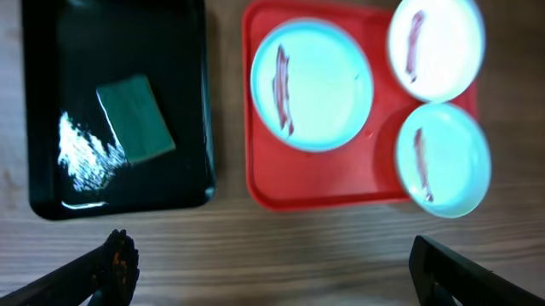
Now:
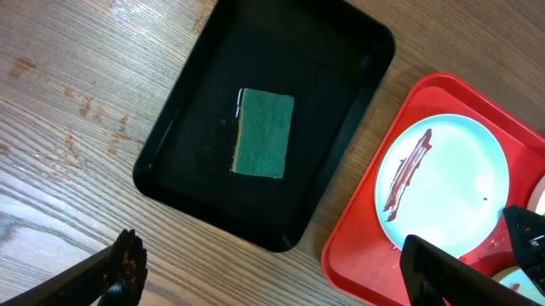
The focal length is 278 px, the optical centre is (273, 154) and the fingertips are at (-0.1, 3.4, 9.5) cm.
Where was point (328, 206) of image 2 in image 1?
[233, 150]
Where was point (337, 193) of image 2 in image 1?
[235, 135]
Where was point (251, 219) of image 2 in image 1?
[174, 195]
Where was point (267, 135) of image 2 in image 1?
[138, 117]
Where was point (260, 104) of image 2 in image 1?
[117, 94]
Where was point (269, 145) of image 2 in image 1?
[145, 124]
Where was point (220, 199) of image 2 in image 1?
[136, 193]
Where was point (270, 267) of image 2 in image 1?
[215, 226]
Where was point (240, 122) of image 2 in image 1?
[108, 120]
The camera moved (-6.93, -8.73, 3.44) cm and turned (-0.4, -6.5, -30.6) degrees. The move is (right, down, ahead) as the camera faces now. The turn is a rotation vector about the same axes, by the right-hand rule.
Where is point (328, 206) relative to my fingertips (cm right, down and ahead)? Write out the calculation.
In image 1: (233, 150)
Lens distortion: small
Corrected for the turn = (233, 150) rotated by (0.4, 6.5, 30.6) degrees = (271, 137)
Disparity in y = 137 - 206 = -69 px
Pixels from centre = 137 - 154 = -17 px
Depth = (focal length * move down - pixels from centre * move ahead) / disparity = (278 * (-8.73) - (-17) * 3.44) / (-69) = (-2426.94 - (-58.48)) / (-69) = -2368.46 / (-69) = 34.3 cm
Right of the camera = (x - centre x) * depth / focal length = (328 - 273) * 34.3 / 278 = 6.8 cm
Down from the camera = (y - centre y) * depth / focal length = (206 - 154) * 34.3 / 278 = 6.4 cm
From the fingertips = (right, down, depth) - fingertips = (6.8, 6.4, 34.3) - (-0.1, 3.4, 9.5) = (6.9, 3.0, 24.8) cm
Between the fingers? no
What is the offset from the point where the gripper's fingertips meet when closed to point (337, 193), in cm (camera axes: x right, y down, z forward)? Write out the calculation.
In image 1: (235, 135)
Lens distortion: small
Corrected for the turn = (235, 135) rotated by (0.4, 6.5, 30.6) degrees = (281, 125)
Disparity in y = 125 - 193 = -68 px
Pixels from centre = 125 - 154 = -29 px
Depth = (focal length * move down - pixels from centre * move ahead) / disparity = (278 * (-8.73) - (-29) * 3.44) / (-68) = (-2426.94 - (-99.76)) / (-68) = -2327.18 / (-68) = 34.2 cm
Right of the camera = (x - centre x) * depth / focal length = (337 - 273) * 34.2 / 278 = 7.9 cm
Down from the camera = (y - centre y) * depth / focal length = (193 - 154) * 34.2 / 278 = 4.8 cm
From the fingertips = (right, down, depth) - fingertips = (7.9, 4.8, 34.2) - (-0.1, 3.4, 9.5) = (8.0, 1.4, 24.7) cm
Between the fingers? no
